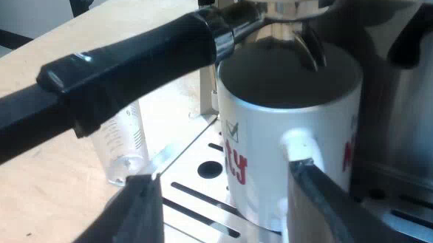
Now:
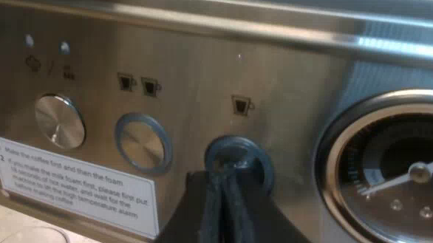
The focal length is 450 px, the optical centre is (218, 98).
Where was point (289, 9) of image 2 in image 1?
out of view
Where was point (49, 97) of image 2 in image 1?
out of view
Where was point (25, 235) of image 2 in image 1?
hidden
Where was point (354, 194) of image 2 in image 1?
out of view
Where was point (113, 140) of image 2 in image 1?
out of view
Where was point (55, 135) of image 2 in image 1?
out of view
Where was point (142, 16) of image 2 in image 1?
out of view
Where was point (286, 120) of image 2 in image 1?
out of view
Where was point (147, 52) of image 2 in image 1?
out of view
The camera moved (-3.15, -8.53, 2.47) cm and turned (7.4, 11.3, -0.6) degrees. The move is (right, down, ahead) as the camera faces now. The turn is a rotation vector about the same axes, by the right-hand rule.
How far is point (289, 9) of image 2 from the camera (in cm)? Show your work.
In image 1: out of view, so can't triangulate
Estimated depth ≈ 10.1 cm
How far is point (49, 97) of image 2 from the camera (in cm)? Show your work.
In image 1: out of view, so can't triangulate
Estimated depth ≈ 14.0 cm
